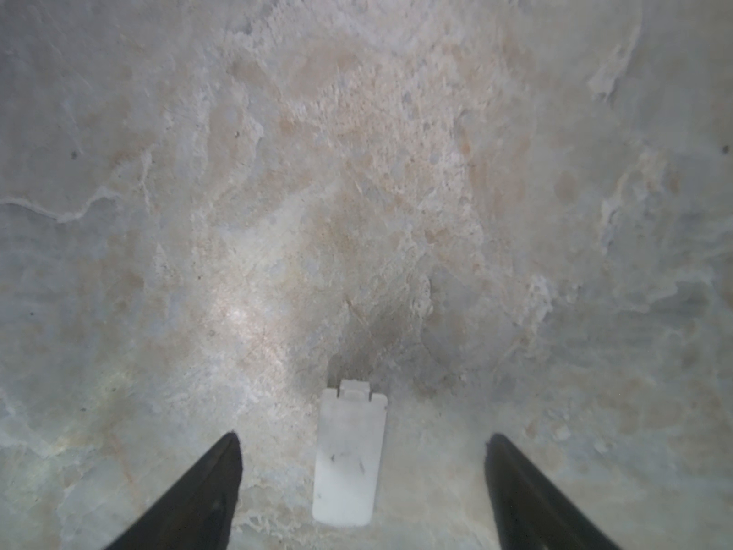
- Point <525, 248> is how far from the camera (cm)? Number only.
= 10.9
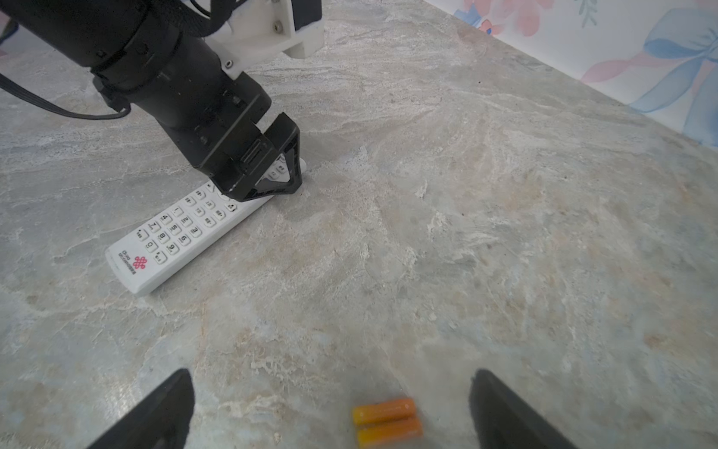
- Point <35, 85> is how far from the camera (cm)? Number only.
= 33.2
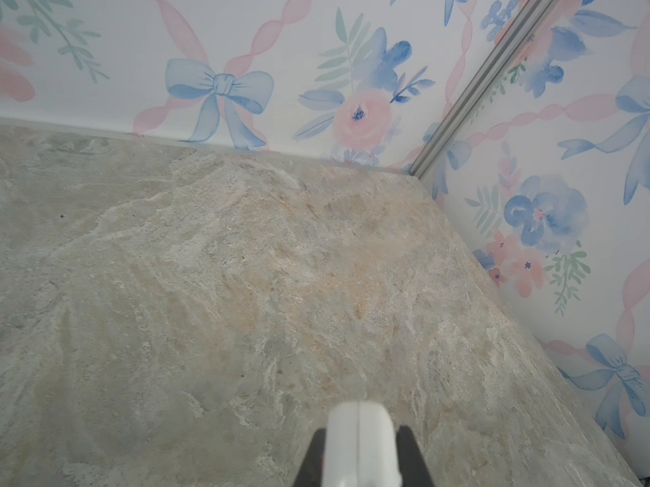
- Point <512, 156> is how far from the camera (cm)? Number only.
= 65.4
